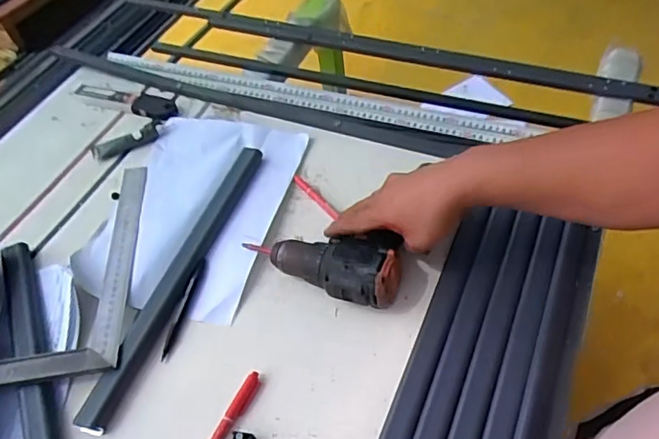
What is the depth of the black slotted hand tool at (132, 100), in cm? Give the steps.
Opposite edges: (76, 89), (179, 113)
Real span across the view ≈ 15.1 cm
Span in the image = √((179 − 76)² + (113 − 89)²) = 106 px
Focal length ≈ 540 px
Distance from the camera = focal length × real span / span in the image = 540 × 15.1 / 106 = 76.9 cm
